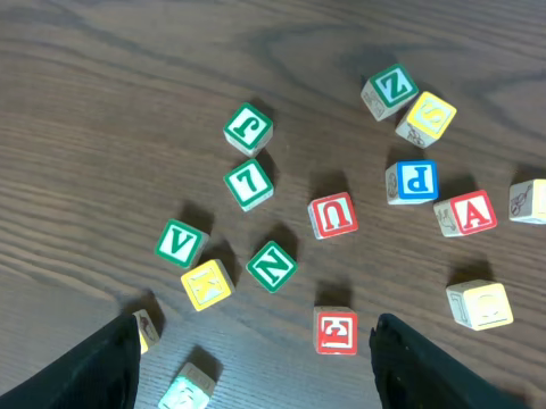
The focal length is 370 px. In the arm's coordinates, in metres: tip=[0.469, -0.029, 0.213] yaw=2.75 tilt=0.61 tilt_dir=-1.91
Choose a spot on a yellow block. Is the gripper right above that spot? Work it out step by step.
Yellow block: at (206, 282)
Going straight down, the gripper lands at: (259, 284)
Error right in the image ~ -0.039 m
Error up in the image ~ 0.003 m
Image right, in the arm's axes = (cos(yaw), sin(yaw)) = (cos(2.75), sin(2.75)) = (-0.924, 0.382)
Image up, in the arm's axes = (-sin(yaw), cos(yaw)) = (-0.382, -0.924)
Move = error right * image right + error up * image up = -0.039 * (-0.924, 0.382) + 0.003 * (-0.382, -0.924) = (0.035, -0.018) m
New position = tip + move = (0.469, -0.029) + (0.035, -0.018) = (0.504, -0.047) m
Length of the move = sqrt(0.035**2 + (-0.018)**2) = 0.039 m
Lined up (within 0.02 m)? 0.039 >= 0.02, so no
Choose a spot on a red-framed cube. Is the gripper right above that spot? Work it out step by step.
Red-framed cube: at (332, 215)
Going straight down, the gripper lands at: (259, 284)
Error right in the image ~ 0.056 m
Error up in the image ~ 0.056 m
Image right, in the arm's axes = (cos(yaw), sin(yaw)) = (cos(2.75), sin(2.75)) = (-0.924, 0.382)
Image up, in the arm's axes = (-sin(yaw), cos(yaw)) = (-0.382, -0.924)
Move = error right * image right + error up * image up = 0.056 * (-0.924, 0.382) + 0.056 * (-0.382, -0.924) = (-0.073, -0.030) m
New position = tip + move = (0.469, -0.029) + (-0.073, -0.030) = (0.396, -0.059) m
Length of the move = sqrt((-0.073)**2 + (-0.030)**2) = 0.079 m
Lined up (within 0.02 m)? 0.079 >= 0.02, so no
